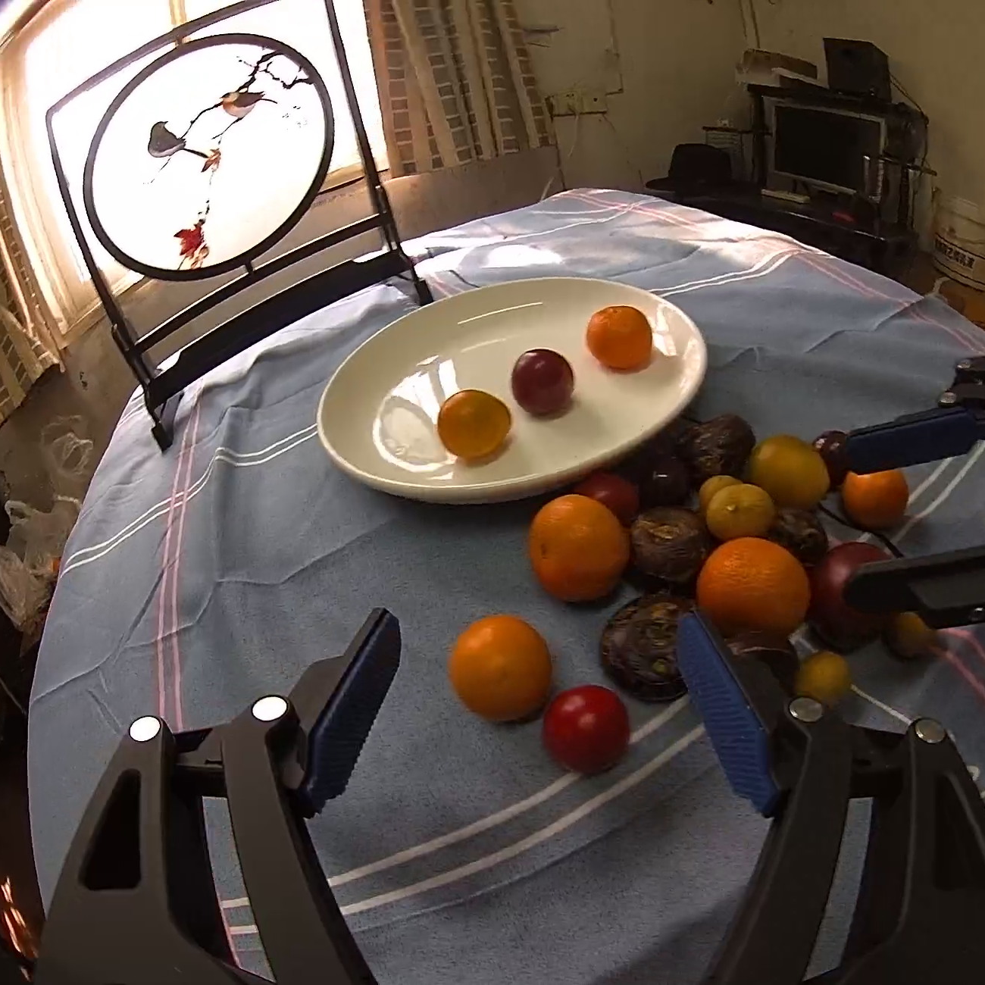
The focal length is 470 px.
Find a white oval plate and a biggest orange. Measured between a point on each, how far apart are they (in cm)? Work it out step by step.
White oval plate: at (376, 418), depth ≈ 30.6 cm
Biggest orange: at (578, 542), depth ≈ 17.8 cm
Offset across the image ≈ 14.6 cm
Depth offset = 30.6 - 17.8 = 12.8 cm
Straight-line distance = √(offset across the image² + depth offset²) = √(14.6² + 12.8²) = 19.4 cm
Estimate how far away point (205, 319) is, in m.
0.911
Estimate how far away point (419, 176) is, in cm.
99.3
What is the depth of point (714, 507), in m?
0.179
